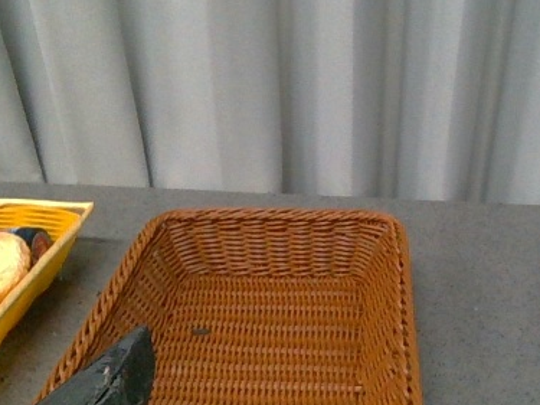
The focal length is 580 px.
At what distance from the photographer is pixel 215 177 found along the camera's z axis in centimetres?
74.5

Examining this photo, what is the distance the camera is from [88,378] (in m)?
0.086

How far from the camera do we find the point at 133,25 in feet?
2.223

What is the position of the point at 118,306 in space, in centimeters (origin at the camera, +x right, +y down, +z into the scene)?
(-11.8, 8.2, 46.3)

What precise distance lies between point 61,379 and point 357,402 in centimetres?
20.4

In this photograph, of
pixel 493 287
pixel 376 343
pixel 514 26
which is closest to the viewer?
pixel 376 343

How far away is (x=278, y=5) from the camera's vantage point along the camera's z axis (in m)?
0.639

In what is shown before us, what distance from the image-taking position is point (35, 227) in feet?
1.996

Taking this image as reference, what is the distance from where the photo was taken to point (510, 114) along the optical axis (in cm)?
65.9

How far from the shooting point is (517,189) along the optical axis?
68.6 centimetres

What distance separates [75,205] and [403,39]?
0.395 metres

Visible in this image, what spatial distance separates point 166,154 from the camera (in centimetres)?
75.0

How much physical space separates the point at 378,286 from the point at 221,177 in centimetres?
31.1

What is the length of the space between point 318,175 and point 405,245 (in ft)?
0.829

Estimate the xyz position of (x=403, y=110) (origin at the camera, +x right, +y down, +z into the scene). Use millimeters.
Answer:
(162, -111, 681)

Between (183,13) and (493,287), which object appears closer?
(493,287)

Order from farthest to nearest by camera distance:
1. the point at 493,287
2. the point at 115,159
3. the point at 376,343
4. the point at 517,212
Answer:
the point at 115,159, the point at 517,212, the point at 493,287, the point at 376,343

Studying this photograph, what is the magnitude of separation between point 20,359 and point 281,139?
375 mm

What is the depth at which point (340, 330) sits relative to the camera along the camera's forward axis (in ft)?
1.581

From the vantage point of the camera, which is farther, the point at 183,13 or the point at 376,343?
the point at 183,13

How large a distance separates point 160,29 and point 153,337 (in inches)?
14.05

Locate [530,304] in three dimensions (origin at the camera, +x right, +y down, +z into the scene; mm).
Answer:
(244, 96, 512)

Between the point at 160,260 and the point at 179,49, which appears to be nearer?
the point at 160,260
